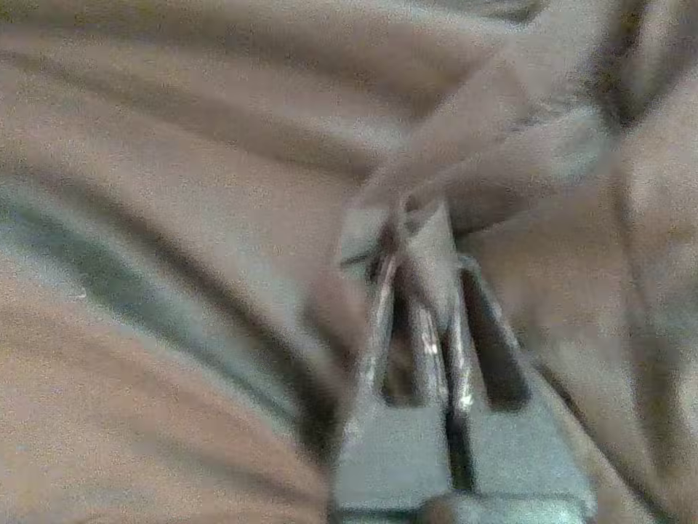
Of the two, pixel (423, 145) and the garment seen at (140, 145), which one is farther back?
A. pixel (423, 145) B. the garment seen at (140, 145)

B

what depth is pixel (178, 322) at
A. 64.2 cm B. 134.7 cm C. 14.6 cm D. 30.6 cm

C

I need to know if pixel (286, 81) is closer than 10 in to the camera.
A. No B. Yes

B

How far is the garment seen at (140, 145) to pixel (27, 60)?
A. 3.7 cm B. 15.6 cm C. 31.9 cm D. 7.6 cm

A

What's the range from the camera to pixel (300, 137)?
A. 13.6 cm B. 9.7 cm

A

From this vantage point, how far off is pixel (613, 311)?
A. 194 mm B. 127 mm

B

